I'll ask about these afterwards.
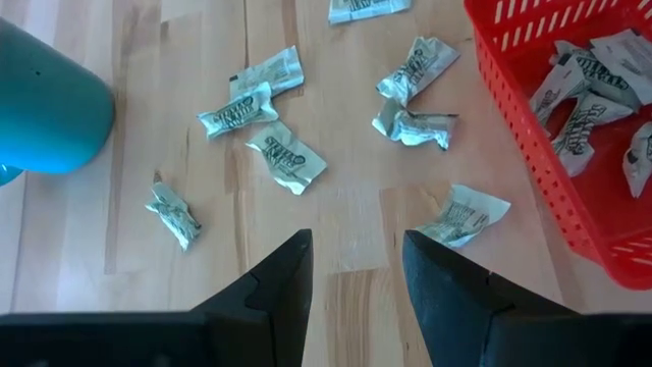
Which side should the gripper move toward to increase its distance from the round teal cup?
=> right
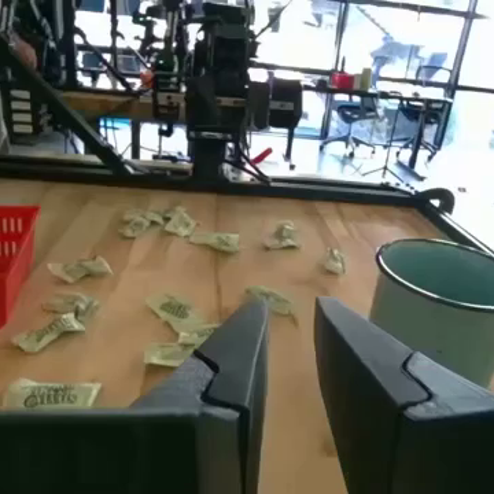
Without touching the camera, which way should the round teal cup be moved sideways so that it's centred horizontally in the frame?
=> left
